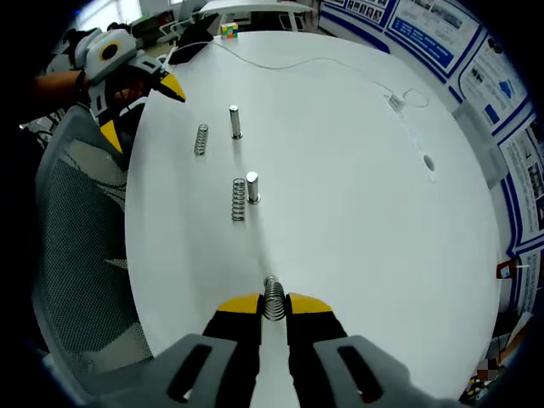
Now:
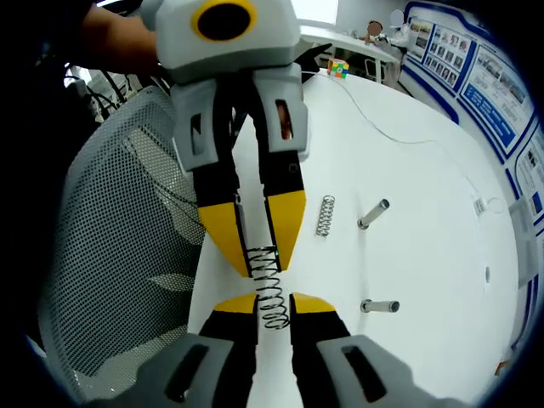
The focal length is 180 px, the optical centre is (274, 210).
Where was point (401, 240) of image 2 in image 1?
[280, 137]
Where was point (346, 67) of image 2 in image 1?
[236, 27]
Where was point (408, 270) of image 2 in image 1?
[295, 159]
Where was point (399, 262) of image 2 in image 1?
[280, 154]
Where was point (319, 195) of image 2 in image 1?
[197, 128]
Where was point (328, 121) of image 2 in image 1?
[210, 76]
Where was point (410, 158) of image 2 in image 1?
[293, 77]
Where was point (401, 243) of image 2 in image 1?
[281, 139]
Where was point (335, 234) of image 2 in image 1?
[211, 149]
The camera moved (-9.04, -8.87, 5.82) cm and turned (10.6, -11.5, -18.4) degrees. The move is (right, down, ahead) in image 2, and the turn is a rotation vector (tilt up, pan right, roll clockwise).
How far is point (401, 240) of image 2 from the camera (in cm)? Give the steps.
Same point in image 1: (280, 137)
Lens distortion: too large to triangulate
Depth by eye ~ 20.4 cm
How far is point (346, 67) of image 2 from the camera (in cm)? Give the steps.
Same point in image 1: (236, 27)
Lens distortion: too large to triangulate
Depth by eye ~ 40.7 cm
